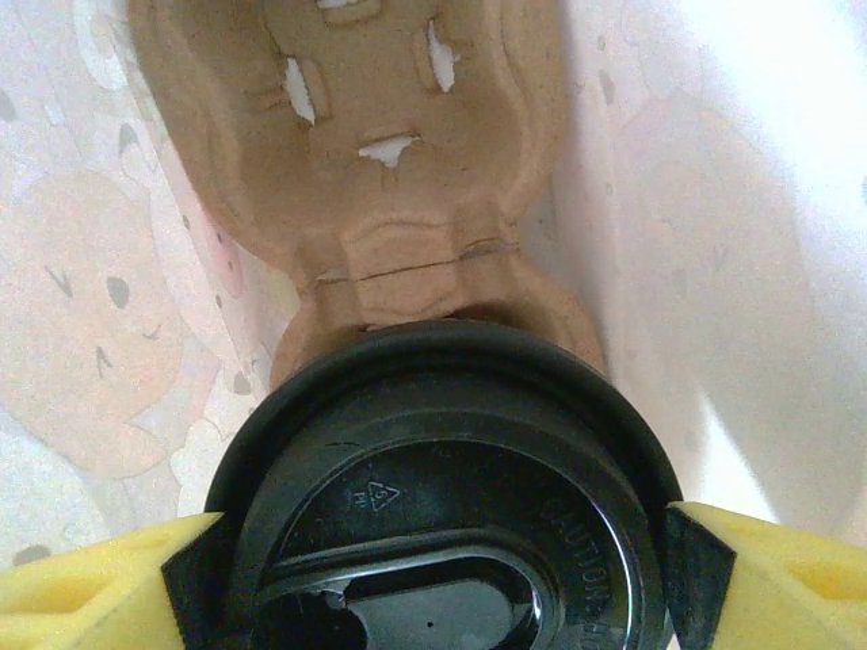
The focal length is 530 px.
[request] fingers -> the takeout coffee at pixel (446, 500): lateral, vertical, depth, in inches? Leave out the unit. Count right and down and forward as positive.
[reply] [+0.0, -0.5, -0.2]
